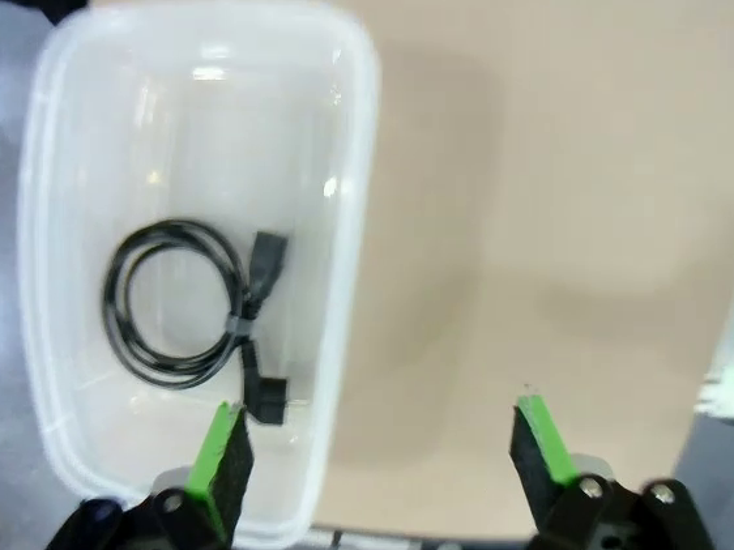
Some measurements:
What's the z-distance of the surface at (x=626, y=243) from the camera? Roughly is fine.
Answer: 13 inches
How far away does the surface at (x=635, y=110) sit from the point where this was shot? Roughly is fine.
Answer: 12 inches
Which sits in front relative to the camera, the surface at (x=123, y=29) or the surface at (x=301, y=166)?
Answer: the surface at (x=123, y=29)
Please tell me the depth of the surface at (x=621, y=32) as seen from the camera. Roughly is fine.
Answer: 12 inches
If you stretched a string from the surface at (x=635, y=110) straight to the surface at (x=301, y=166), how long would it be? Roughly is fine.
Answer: 10 inches
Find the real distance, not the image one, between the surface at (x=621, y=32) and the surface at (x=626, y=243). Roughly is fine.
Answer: 7 inches
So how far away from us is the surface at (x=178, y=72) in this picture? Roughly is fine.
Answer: 12 inches
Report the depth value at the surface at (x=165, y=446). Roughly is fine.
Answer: 14 inches
